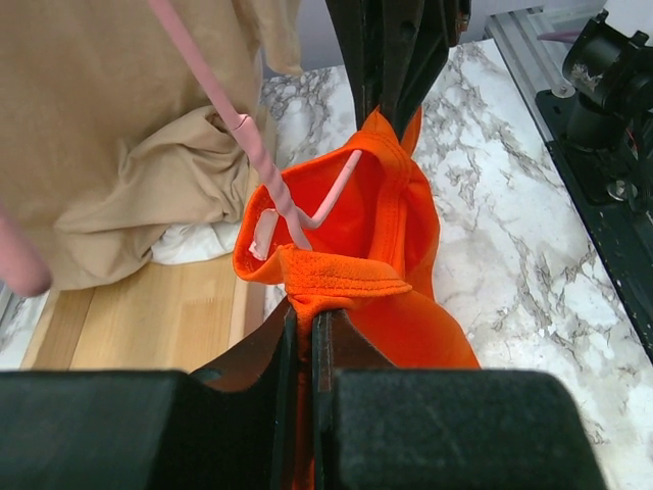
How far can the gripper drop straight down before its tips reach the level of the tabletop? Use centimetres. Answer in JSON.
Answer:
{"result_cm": 26.5}
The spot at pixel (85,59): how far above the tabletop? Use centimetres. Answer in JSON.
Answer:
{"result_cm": 21.0}
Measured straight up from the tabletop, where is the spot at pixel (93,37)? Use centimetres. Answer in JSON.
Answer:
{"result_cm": 22.7}
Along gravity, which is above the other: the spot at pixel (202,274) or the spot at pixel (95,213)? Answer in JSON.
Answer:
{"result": "spot at pixel (95,213)"}
